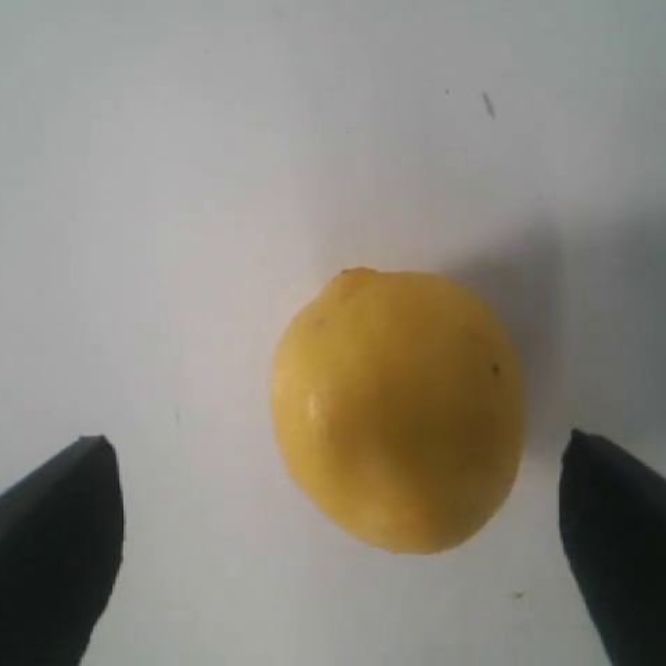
The fruit has a width of 55 millimeters.
The distance between the camera and the fruit comes out to 134 millimeters.
